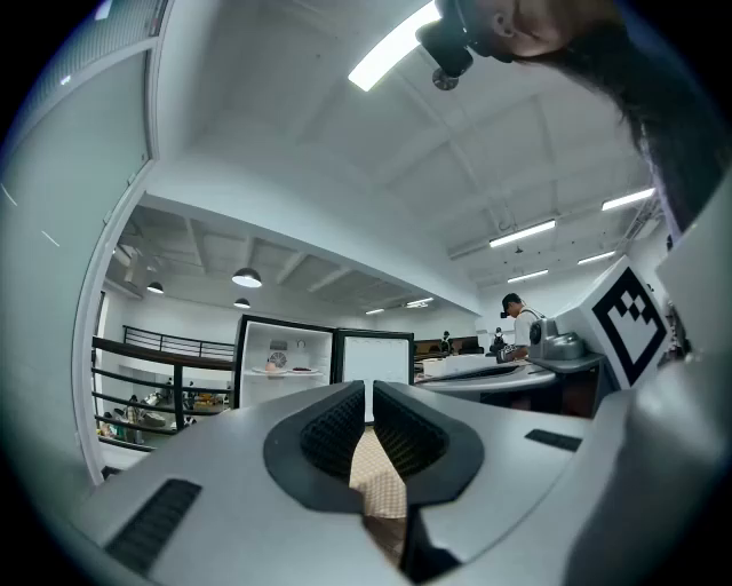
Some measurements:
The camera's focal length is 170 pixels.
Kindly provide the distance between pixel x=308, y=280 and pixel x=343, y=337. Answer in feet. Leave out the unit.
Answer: 15.0
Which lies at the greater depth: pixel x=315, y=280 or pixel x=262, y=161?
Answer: pixel x=315, y=280
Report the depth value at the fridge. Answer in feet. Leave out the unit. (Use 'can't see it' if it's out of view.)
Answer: 2.7
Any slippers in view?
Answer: no
